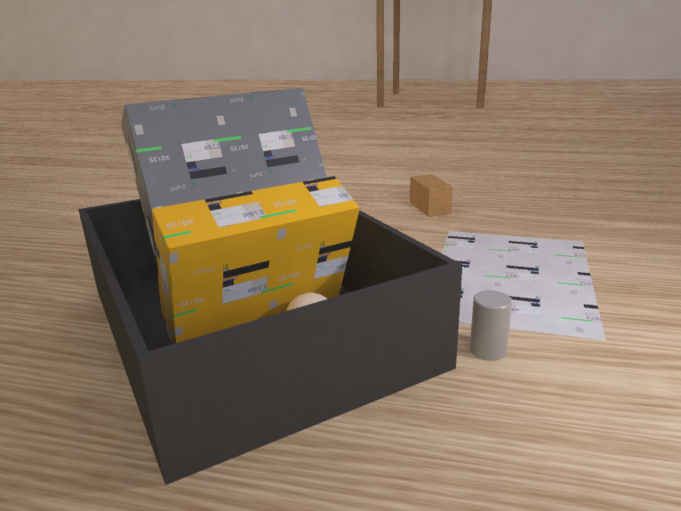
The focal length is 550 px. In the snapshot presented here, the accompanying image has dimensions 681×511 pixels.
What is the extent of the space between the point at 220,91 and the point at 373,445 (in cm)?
253.7

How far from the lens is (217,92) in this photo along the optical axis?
2707 mm

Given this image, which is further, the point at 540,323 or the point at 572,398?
the point at 540,323

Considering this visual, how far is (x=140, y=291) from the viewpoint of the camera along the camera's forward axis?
0.756 meters

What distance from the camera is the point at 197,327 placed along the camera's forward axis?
0.593m

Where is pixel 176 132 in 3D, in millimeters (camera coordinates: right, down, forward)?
(-181, -135, 609)

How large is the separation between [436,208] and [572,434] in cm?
56.9

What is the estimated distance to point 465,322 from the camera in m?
0.659

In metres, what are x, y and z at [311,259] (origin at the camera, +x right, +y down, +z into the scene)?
(-0.032, 0.005, 0.607)

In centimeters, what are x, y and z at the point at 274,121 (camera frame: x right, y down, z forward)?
(-7.9, -16.1, 66.0)

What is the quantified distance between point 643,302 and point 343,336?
43.0 centimetres

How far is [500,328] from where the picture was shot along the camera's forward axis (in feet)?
1.869

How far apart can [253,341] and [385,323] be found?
127 mm

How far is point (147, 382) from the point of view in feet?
1.329

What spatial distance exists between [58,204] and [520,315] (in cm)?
93.8

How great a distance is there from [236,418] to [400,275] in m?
0.247

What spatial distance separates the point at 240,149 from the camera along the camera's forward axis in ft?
2.090

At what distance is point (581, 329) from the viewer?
63.7 cm

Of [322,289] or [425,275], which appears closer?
[425,275]

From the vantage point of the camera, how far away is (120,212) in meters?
0.737
